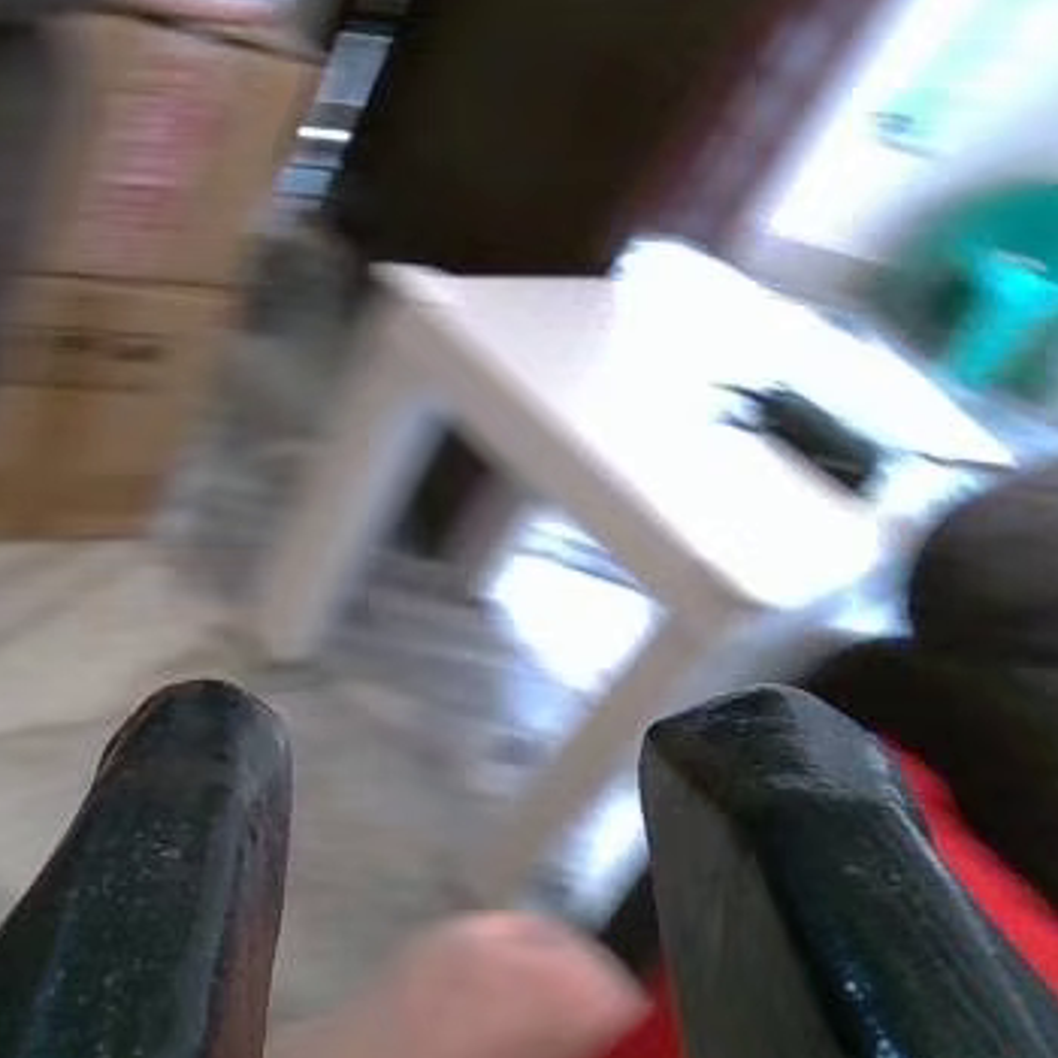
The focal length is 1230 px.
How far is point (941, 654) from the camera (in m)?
0.383
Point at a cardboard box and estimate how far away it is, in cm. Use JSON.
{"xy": [170, 155], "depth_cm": 80.5}
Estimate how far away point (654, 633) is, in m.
0.741
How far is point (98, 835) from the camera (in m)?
0.071
